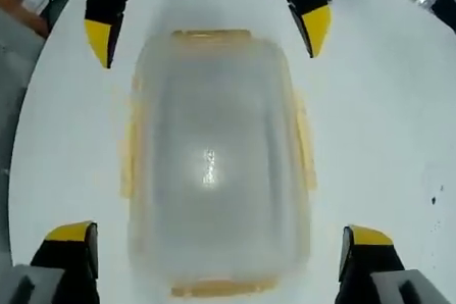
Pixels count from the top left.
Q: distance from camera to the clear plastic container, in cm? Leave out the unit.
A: 18.7
